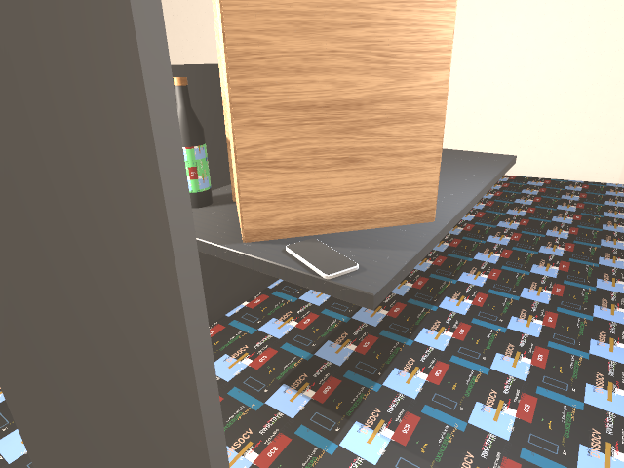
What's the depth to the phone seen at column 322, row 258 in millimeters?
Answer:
Depth: 711 millimeters.
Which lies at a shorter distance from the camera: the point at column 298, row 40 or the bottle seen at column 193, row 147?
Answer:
The point at column 298, row 40 is closest.
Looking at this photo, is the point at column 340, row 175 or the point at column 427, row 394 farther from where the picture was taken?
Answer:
That's the point at column 427, row 394.
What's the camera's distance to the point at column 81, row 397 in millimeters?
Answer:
Close to 510 millimeters.
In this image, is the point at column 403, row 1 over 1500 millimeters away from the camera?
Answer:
No
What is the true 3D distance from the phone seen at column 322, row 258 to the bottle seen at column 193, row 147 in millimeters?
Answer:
Around 450 millimeters, point to point.
